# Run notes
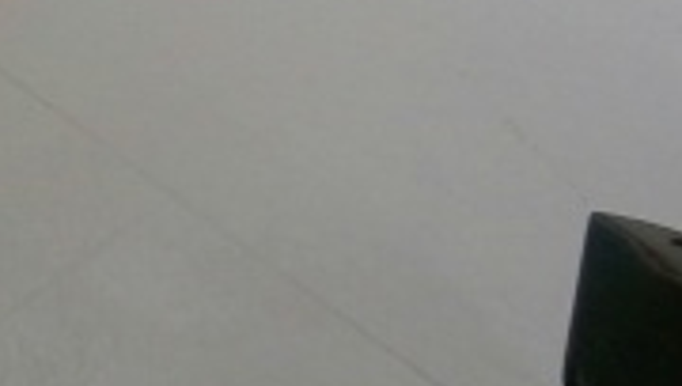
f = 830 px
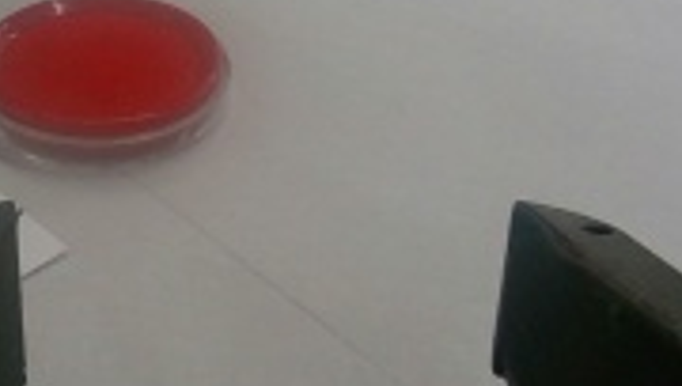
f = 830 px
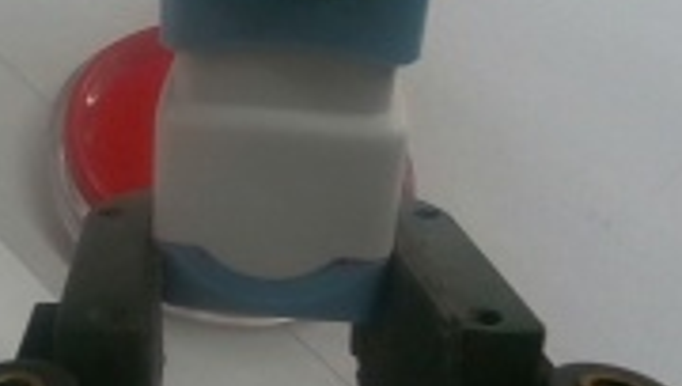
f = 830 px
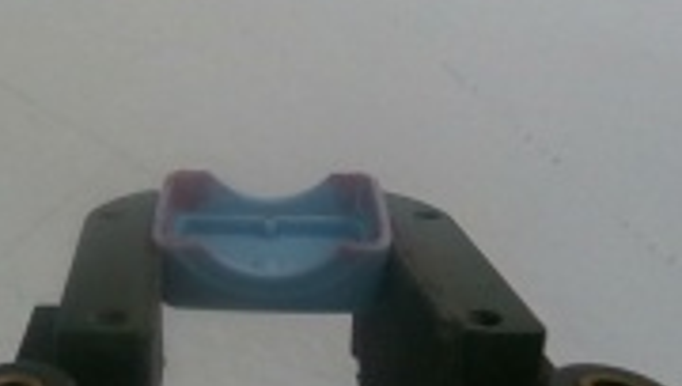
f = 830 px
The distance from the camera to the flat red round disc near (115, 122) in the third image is 6.7 in.
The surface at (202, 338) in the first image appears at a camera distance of 6.7 in.
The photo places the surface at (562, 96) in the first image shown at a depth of 9.9 in.
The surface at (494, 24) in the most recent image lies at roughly 10.1 in from the camera.
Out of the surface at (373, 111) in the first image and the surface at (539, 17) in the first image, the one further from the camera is the surface at (539, 17) in the first image.
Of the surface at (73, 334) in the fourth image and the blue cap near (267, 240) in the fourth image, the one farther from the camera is the blue cap near (267, 240) in the fourth image.
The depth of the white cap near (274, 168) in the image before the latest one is 3.0 in.
